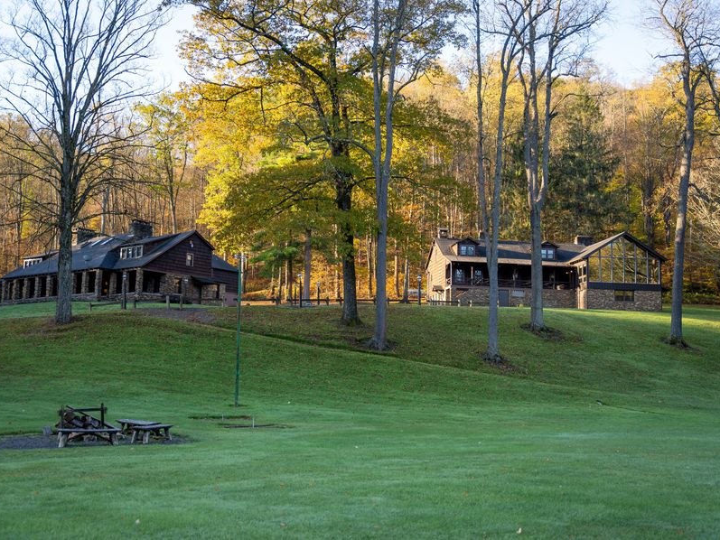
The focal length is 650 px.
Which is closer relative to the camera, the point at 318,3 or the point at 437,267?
the point at 318,3

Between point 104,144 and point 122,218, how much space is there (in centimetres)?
4223

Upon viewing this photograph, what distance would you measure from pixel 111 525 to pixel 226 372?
19.7 m

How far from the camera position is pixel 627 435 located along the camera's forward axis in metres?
14.6

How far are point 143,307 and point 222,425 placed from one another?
24894 millimetres

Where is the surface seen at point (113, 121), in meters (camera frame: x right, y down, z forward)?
(-13.14, -7.92, 34.90)

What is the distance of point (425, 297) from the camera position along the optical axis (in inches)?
2713

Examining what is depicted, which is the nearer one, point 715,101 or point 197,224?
point 715,101

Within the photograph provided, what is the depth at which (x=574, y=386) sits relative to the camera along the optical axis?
28.6 metres

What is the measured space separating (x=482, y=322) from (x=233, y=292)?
30.3 meters

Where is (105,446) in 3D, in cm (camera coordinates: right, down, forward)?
(-492, 341, 1264)

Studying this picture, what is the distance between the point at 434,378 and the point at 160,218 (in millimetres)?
58868

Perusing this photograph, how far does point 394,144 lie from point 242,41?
928 cm

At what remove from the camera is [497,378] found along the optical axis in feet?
92.2

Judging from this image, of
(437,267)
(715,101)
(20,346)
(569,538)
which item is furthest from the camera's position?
(437,267)

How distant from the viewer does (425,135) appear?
108 feet

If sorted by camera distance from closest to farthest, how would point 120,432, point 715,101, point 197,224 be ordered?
point 120,432
point 715,101
point 197,224

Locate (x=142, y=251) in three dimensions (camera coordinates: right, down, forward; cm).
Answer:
(-1658, -141, 4985)

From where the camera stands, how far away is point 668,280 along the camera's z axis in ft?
220

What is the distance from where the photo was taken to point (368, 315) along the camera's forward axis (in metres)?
38.3

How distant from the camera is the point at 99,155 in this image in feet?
100

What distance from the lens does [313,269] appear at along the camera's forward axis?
2887 inches

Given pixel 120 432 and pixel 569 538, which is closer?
pixel 569 538
